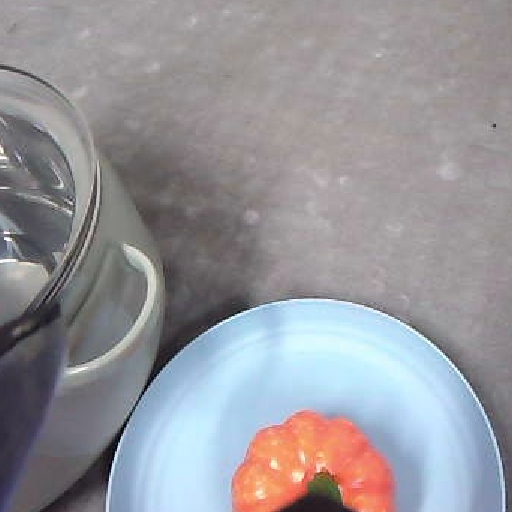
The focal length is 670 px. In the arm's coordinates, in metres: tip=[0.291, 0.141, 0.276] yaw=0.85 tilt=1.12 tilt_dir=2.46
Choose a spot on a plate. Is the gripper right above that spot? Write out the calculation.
Plate: at (204, 434)
Spot straight below the gripper: (321, 487)
Gap right in the image ≈ -0.071 m
Gap up in the image ≈ 0.085 m
Image right, in the arm's axes = (cos(yaw), sin(yaw)) = (cos(0.85), sin(0.85)) = (0.660, 0.751)
Image up, in the arm's axes = (-sin(yaw), cos(yaw)) = (-0.751, 0.660)
Move = gap right × image right + gap up × image up = -0.071 × (0.660, 0.751) + 0.085 × (-0.751, 0.660) = (-0.111, 0.003) m
Target = tip + move = (0.291, 0.141) + (-0.111, 0.003) = (0.180, 0.144) m
Length of the move = √((-0.111)² + 0.003²) = 0.111 m
Lined up (within 0.02 m)? 0.111 ≥ 0.02, so no
